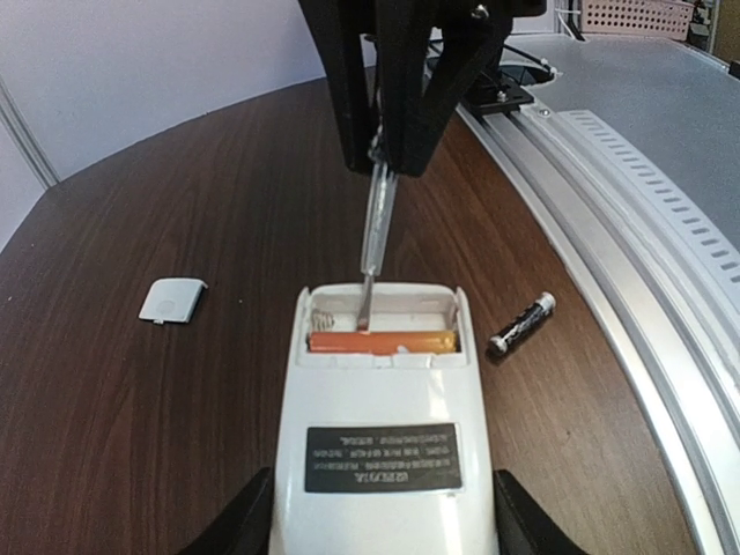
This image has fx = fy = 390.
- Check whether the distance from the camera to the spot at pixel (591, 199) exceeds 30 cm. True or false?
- False.
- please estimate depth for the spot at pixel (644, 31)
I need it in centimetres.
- 50 cm.
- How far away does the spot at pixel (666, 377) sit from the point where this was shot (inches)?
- 6 in.
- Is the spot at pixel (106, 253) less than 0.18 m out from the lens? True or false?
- False.
